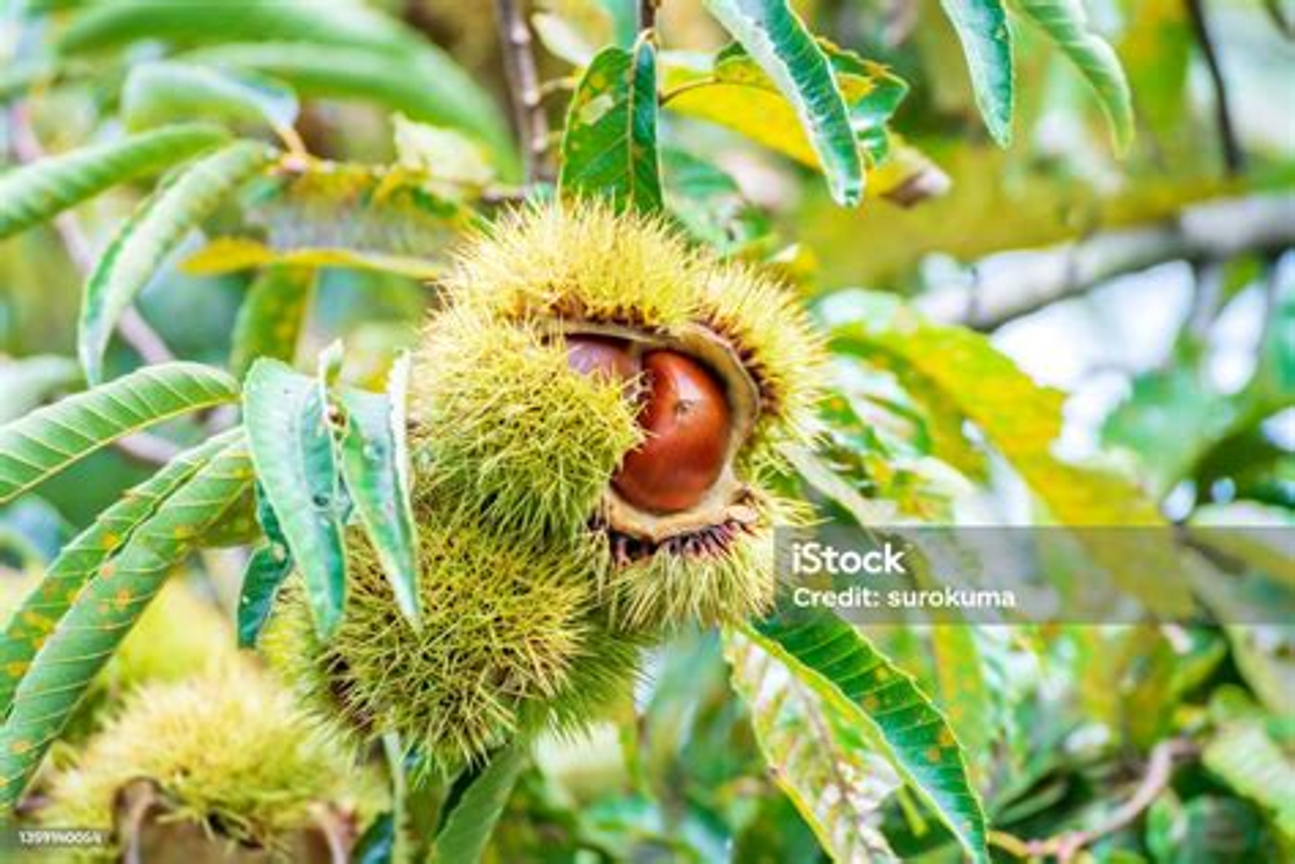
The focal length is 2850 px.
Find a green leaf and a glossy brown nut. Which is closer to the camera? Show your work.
Green leaf: at (1023, 441), depth ≈ 66.6 cm
Glossy brown nut: at (676, 436), depth ≈ 52.4 cm
Depths: 52.4 < 66.6
Closer: glossy brown nut
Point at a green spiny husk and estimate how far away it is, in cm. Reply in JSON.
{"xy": [643, 293], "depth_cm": 52.2}
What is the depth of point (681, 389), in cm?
52.5
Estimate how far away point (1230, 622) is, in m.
0.749
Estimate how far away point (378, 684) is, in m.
0.506
